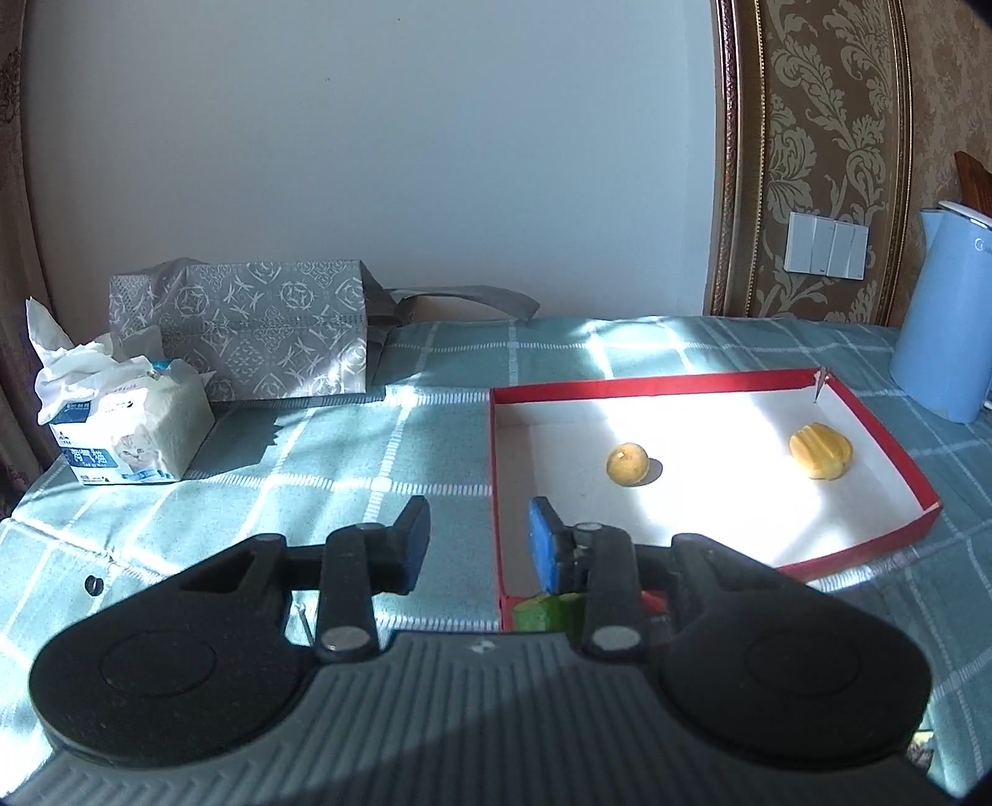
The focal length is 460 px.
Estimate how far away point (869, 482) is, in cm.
26.0
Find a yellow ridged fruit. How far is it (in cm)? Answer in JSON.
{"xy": [821, 451], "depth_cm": 27.1}
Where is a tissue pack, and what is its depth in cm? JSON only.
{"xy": [142, 429], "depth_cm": 27.6}
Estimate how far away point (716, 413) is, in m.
0.339
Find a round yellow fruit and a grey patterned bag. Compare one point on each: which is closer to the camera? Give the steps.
Round yellow fruit: pixel (628, 465), depth: about 27.8 cm
Grey patterned bag: pixel (277, 331), depth: about 39.0 cm
Depths: 27.8 < 39.0
Answer: round yellow fruit
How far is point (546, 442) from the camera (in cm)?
33.0
